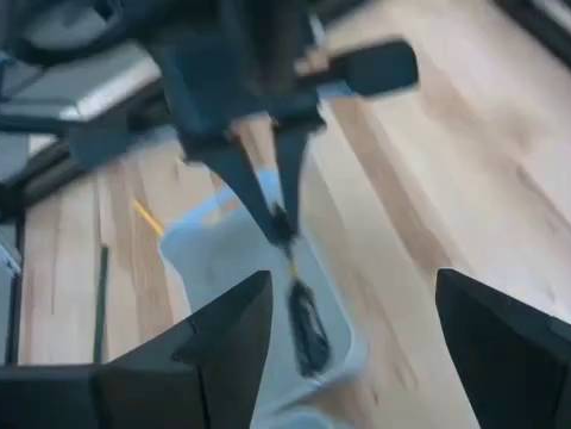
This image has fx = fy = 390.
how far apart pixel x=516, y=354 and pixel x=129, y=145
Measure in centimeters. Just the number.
19.1
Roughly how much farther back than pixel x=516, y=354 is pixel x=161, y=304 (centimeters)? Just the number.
39.1
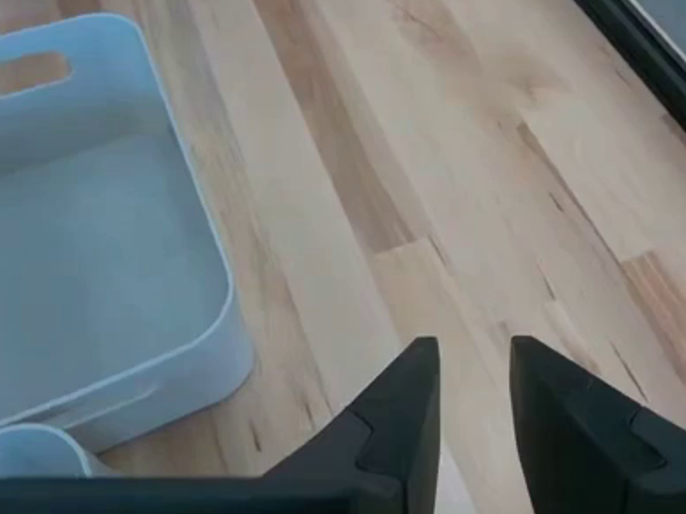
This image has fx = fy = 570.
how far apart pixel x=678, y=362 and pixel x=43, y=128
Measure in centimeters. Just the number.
37.1
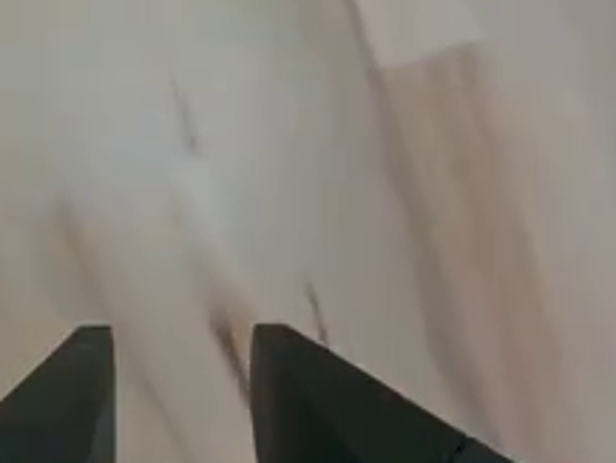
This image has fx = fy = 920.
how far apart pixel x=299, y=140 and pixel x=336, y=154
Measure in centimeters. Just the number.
0.9
